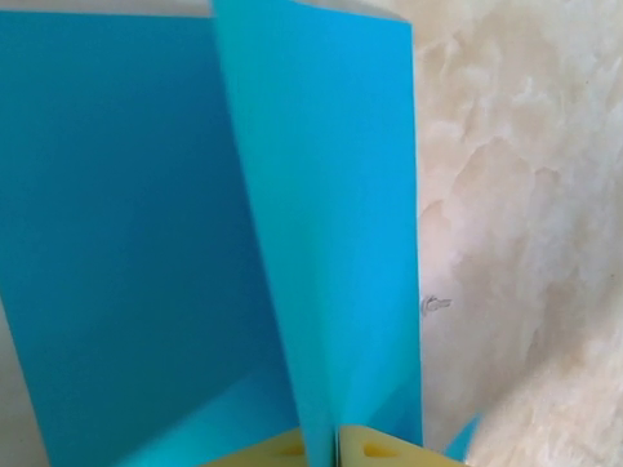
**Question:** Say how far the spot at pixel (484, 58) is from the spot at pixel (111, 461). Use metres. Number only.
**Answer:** 0.136

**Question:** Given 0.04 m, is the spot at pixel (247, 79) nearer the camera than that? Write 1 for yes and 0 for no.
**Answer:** 0

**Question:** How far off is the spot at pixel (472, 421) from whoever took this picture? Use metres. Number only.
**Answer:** 0.176

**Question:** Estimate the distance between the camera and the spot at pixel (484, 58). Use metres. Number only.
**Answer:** 0.144

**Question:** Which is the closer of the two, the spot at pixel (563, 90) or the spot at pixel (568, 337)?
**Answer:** spot at pixel (563, 90)

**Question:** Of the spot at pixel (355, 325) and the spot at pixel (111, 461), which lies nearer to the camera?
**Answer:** spot at pixel (111, 461)

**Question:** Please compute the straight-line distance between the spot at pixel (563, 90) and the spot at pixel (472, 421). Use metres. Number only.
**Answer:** 0.121

